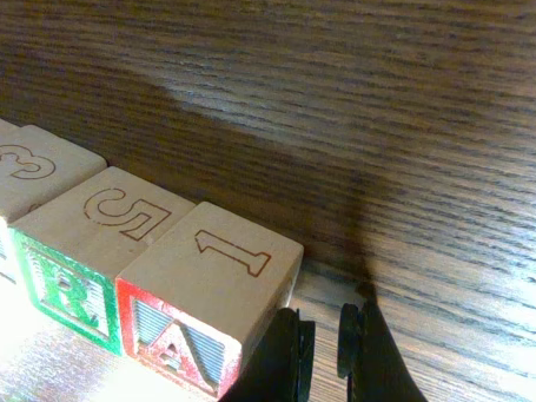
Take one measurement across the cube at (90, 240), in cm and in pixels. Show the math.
Physical size ~ 4.1 cm
Edge pixels: (53, 317), (124, 171)
Size in pixels = sqrt((124 - 53)**2 + (317 - 171)**2) = 162 px
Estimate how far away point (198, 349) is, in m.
0.077
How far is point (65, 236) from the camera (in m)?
0.084
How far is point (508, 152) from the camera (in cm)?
6.5
